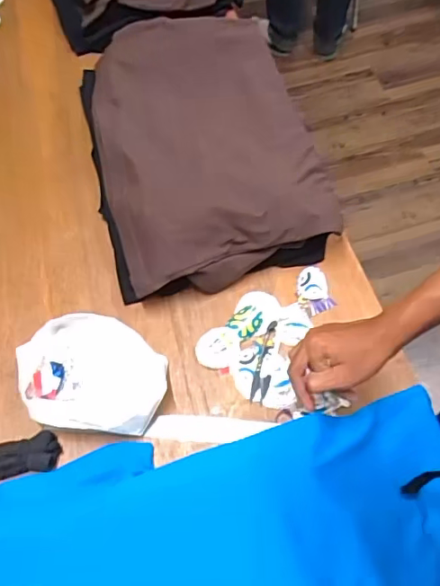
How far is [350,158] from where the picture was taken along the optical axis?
74.72 inches

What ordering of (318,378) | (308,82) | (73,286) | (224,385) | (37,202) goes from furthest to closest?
(308,82), (37,202), (73,286), (224,385), (318,378)

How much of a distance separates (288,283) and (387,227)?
3.607 feet

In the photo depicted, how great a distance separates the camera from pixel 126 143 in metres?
0.81

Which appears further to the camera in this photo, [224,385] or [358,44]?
[358,44]

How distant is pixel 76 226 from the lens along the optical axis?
32.35 inches

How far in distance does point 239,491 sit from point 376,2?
93.88 inches

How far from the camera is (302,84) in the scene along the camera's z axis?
2.07m

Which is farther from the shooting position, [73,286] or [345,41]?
[345,41]

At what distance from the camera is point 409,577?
0.57 m

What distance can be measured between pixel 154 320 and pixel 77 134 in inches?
15.81

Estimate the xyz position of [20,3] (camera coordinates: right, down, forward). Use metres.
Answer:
(-0.438, -0.636, 1.108)

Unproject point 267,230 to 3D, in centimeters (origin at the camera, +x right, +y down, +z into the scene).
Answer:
(6.9, -9.1, 73.3)

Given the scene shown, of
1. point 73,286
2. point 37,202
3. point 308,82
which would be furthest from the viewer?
point 308,82

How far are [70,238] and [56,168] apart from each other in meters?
0.16

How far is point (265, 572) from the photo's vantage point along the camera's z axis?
570 mm

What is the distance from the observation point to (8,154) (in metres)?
0.92

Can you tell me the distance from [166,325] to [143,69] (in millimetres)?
466

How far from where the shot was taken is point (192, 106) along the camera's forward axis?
0.86 meters

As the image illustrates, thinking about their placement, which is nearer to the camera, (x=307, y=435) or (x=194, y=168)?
(x=307, y=435)

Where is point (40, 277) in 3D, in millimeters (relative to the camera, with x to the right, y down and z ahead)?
(-282, -25, 785)

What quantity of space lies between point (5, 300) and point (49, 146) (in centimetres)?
31.3

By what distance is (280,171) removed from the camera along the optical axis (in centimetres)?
78.7
